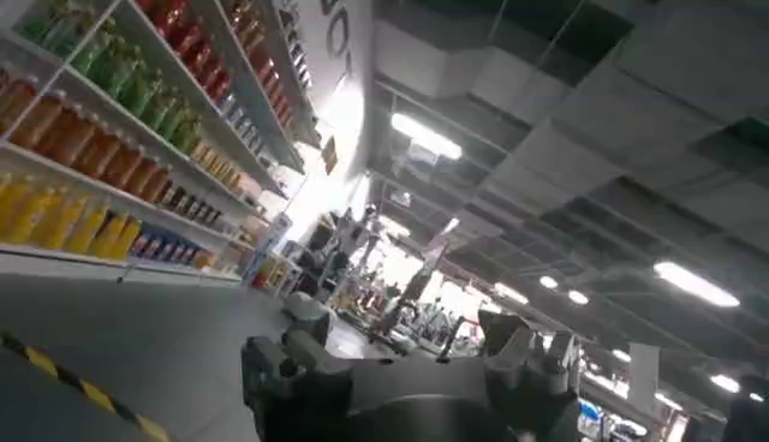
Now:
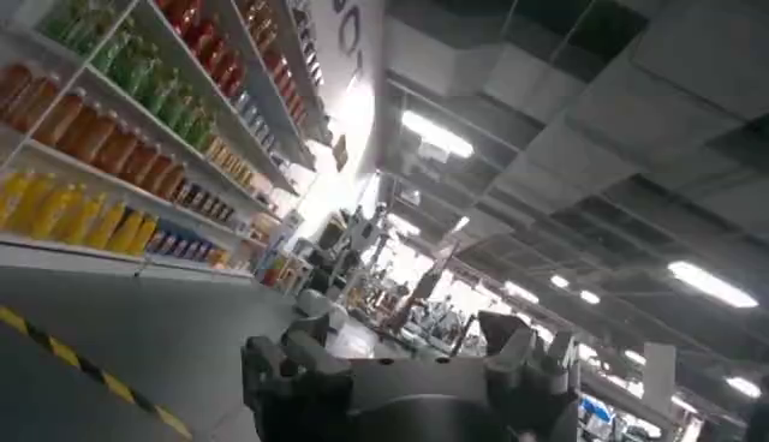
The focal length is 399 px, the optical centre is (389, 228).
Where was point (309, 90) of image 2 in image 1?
[296, 92]
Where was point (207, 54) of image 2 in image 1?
[192, 56]
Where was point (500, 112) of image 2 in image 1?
[488, 114]
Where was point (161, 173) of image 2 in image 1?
[145, 176]
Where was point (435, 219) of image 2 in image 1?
[425, 220]
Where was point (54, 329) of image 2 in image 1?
[33, 339]
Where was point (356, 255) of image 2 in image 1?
[345, 257]
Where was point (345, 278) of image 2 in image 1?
[335, 280]
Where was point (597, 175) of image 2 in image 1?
[584, 177]
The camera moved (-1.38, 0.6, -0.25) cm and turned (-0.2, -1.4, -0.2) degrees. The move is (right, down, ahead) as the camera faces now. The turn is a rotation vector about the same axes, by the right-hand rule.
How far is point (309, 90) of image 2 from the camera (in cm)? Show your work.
Match in image 1: (296, 92)
Lens distortion: small
With the camera's turn undone = (296, 92) rotated by (0.2, 1.4, 0.2) degrees = (307, 91)
Parallax in x = 307 − 309 = -2 px, too small to triangulate
Depth ≈ 329.4 cm
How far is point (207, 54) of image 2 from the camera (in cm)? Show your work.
Match in image 1: (192, 56)
Lens distortion: small
With the camera's turn undone = (192, 56) rotated by (0.2, 1.4, 0.2) degrees = (204, 56)
Parallax in x = 204 − 207 = -3 px, too small to triangulate
Depth ≈ 176.2 cm
